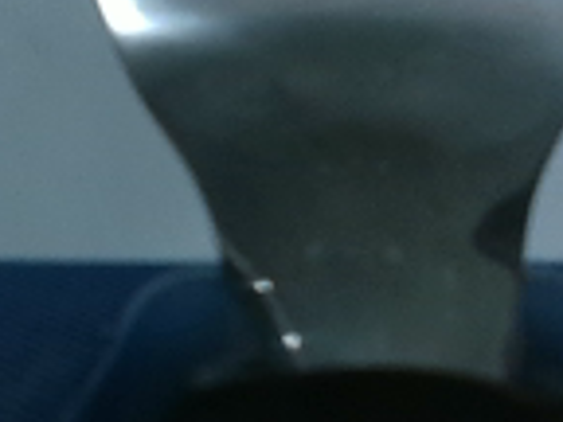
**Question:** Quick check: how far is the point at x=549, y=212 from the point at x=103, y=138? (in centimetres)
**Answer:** ~5.6 cm

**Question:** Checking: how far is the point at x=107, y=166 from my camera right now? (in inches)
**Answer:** ~5.7 in

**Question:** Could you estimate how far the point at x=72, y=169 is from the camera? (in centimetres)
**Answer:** ~14.3 cm

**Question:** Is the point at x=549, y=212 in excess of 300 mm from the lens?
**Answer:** no

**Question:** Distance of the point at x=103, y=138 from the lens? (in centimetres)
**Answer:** ~14.5 cm

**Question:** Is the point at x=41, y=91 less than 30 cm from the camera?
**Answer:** yes

